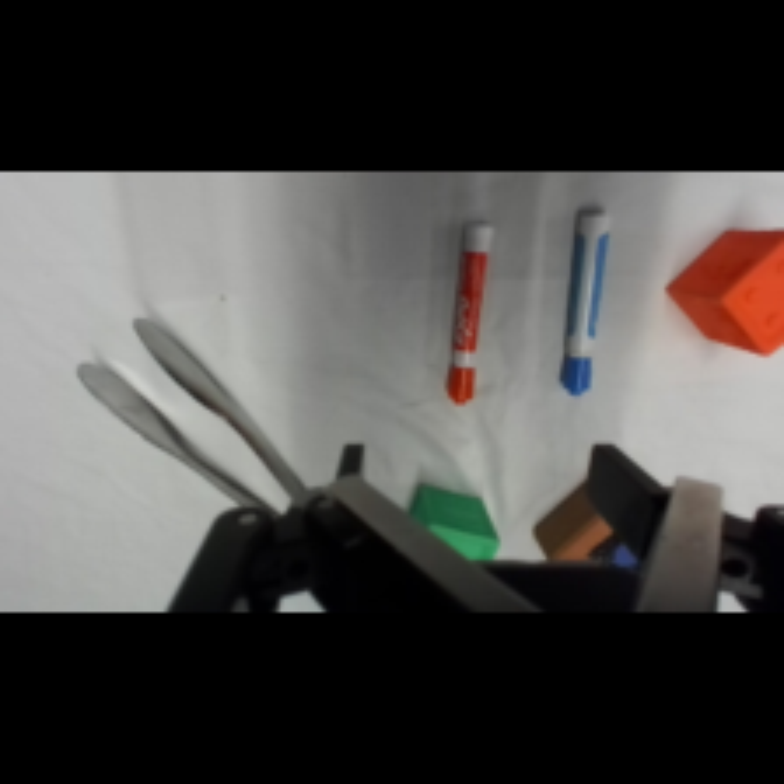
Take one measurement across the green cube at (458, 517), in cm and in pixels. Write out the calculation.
Actual size ≈ 7.7 cm
Endpoints: (417, 486), (497, 548)
Apparent size = √((497 - 417)² + (548 - 486)²) = 101 px
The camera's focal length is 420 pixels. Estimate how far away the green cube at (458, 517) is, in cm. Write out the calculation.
Distance from the camera = focal length · actual size / apparent size = 420 · 7.7 / 101 = 32.0 cm
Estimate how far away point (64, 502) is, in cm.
33.9
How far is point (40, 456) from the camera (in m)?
0.325
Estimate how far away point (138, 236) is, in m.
0.276
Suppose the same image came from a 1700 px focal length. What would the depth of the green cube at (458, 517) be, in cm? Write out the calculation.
Distance from the camera = focal length · actual size / apparent size = 1700 · 7.7 / 101 = 129.6 cm
